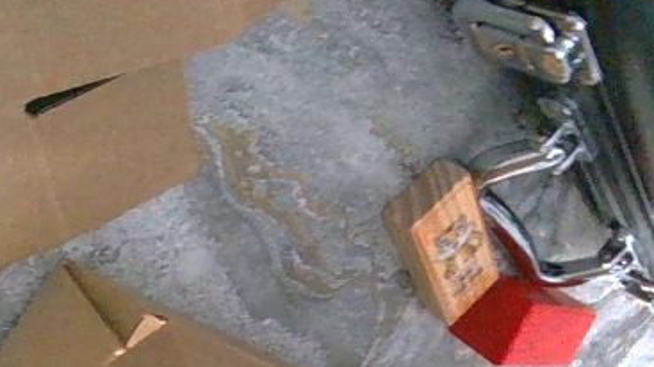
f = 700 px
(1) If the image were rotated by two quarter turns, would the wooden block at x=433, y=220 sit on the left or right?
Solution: left
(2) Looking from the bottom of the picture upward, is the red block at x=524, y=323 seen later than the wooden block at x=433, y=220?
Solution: no
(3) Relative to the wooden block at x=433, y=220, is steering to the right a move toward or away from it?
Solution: toward
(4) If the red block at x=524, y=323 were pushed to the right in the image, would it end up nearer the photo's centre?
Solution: no
